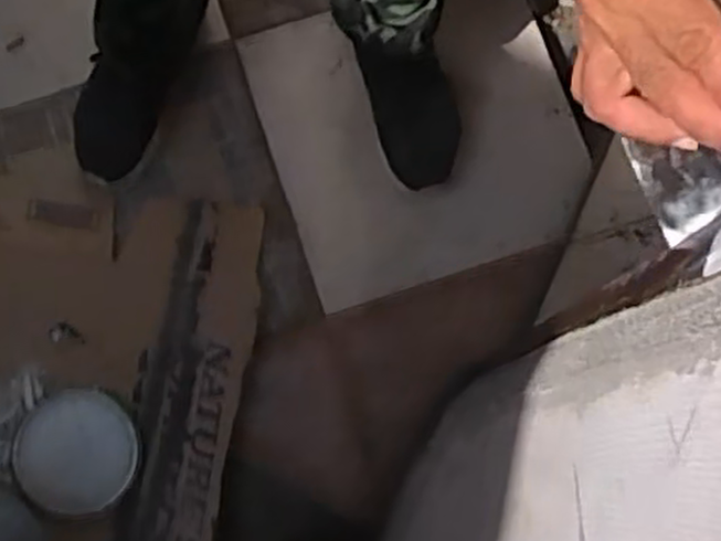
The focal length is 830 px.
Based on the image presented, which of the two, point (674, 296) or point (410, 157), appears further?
point (410, 157)

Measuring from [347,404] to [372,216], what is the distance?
0.261 metres

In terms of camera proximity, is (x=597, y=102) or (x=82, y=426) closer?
(x=597, y=102)

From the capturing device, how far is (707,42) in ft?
1.141

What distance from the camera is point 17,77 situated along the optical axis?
1.190 m

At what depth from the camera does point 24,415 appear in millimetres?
1060

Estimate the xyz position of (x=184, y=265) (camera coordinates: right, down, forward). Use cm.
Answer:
(-23.8, -0.6, 111.0)

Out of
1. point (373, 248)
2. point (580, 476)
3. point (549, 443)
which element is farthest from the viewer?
point (373, 248)

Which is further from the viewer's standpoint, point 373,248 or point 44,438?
point 373,248

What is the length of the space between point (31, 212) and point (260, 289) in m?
0.339

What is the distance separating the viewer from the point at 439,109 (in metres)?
1.085

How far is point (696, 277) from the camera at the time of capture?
1.285 feet

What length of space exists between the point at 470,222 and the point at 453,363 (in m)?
0.203

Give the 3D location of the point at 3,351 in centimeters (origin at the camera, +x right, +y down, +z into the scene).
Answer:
(-47.3, 10.8, 107.0)

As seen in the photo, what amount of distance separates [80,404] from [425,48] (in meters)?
0.631

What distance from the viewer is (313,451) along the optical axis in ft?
3.313

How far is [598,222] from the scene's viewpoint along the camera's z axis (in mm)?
1098

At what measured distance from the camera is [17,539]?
0.978 meters

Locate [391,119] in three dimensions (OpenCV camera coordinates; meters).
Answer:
(0.038, -0.193, 1.078)

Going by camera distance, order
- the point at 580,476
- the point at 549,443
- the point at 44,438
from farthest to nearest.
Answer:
the point at 44,438
the point at 549,443
the point at 580,476

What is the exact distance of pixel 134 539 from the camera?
1.021 meters

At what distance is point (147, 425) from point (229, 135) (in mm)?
410

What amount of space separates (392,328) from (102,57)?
1.650ft
